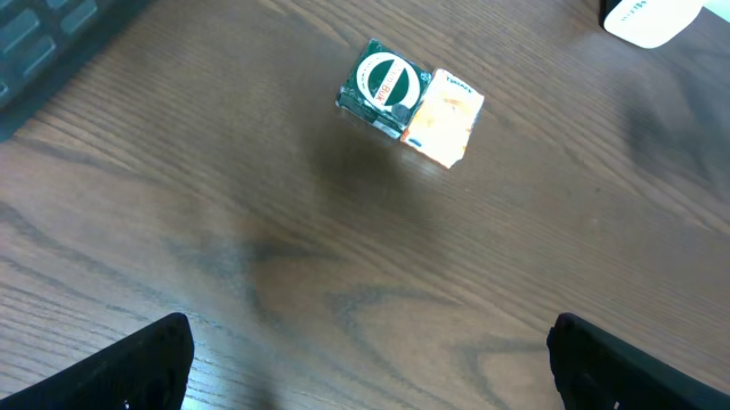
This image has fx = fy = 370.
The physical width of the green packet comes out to 61 millimeters.
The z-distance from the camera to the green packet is 306 millimeters.
